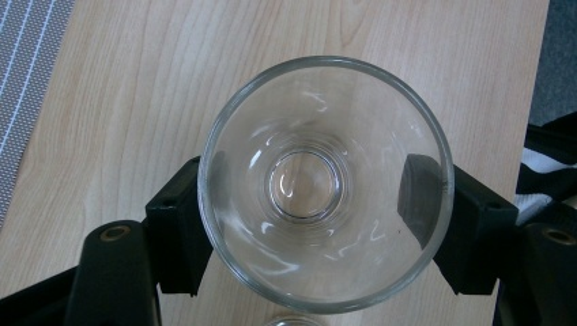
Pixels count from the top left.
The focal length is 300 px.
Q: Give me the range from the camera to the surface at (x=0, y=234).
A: 17.4 cm.
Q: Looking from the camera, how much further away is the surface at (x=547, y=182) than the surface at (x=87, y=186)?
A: 4.8 cm.
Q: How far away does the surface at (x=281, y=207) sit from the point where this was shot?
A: 16.8 cm.
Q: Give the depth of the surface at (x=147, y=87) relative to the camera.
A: 18.3 cm.
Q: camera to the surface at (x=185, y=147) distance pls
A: 18.1 cm.
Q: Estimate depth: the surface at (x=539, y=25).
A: 19.5 cm.
